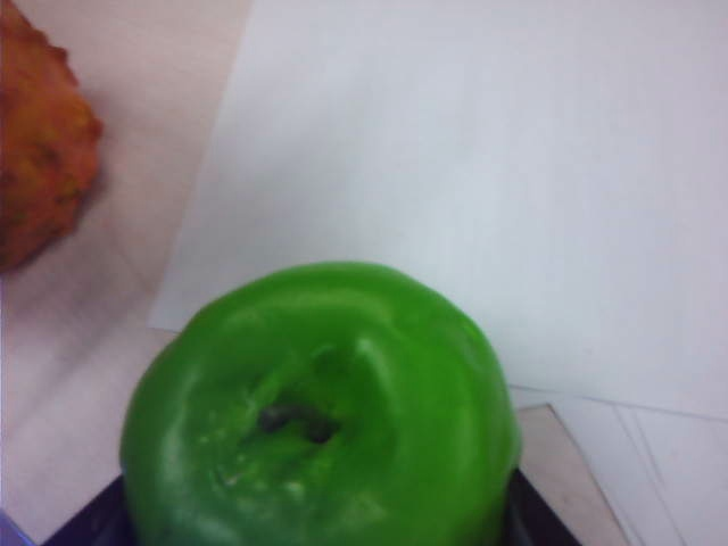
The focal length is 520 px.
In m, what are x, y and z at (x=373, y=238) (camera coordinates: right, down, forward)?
(0.001, -0.011, 0.176)

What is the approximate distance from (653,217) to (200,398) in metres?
0.154

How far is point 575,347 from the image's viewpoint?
157 mm

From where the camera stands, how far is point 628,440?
14.6 centimetres

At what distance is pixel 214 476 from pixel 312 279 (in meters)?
0.039

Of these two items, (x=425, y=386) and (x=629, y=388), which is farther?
(x=629, y=388)

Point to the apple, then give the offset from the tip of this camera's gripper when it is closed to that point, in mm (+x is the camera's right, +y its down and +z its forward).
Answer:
(320, 415), offset (0, -13, -7)

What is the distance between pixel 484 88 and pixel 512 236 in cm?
6.3

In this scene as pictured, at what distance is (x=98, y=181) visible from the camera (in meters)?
0.193

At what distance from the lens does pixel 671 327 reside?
15.7 cm

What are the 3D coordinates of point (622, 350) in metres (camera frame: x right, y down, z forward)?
(0.075, 0.024, 0.156)

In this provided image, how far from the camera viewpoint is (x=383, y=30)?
0.212m

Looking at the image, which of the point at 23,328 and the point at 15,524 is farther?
the point at 23,328

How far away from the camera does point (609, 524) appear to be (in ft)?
0.455

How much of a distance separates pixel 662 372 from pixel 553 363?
3.1 centimetres

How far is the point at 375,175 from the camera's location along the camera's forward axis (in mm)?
185

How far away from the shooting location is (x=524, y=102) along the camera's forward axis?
19.3cm

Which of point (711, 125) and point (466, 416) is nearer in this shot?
point (466, 416)
